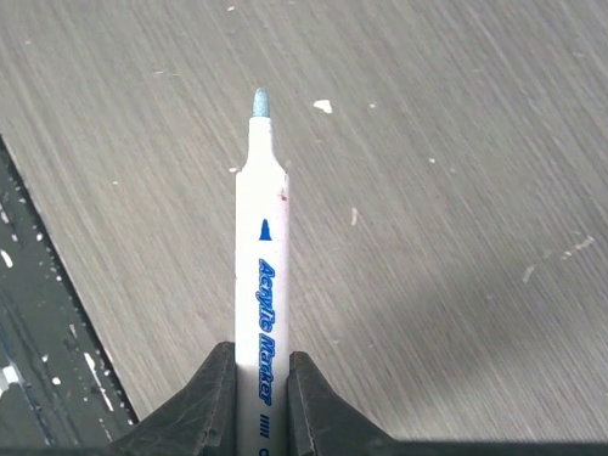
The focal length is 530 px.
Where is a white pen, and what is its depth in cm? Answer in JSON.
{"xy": [263, 280], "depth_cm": 11.5}
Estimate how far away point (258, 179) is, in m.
0.114
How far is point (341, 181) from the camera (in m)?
0.294
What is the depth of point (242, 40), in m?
0.306
